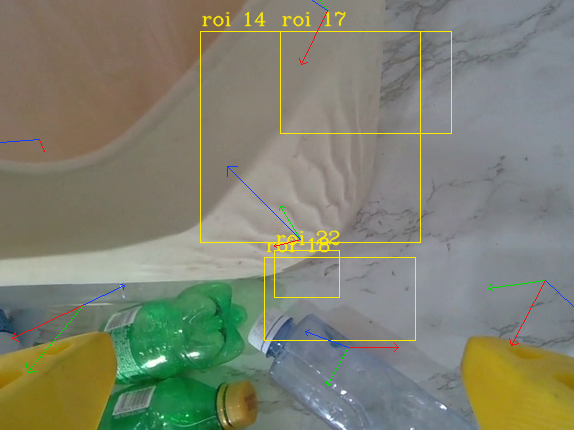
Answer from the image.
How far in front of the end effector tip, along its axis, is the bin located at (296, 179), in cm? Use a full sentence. In the pointing direction, the distance still to close between the jaws and the bin located at (296, 179) is 5.2 centimeters.
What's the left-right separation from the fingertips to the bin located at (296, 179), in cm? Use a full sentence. Lining my fingers up with the bin located at (296, 179) takes a sideways move of 0.2 centimeters to the right.
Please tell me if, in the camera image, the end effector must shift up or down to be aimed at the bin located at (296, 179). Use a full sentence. To line up on the bin located at (296, 179), the camera view shows the gripper should go up.
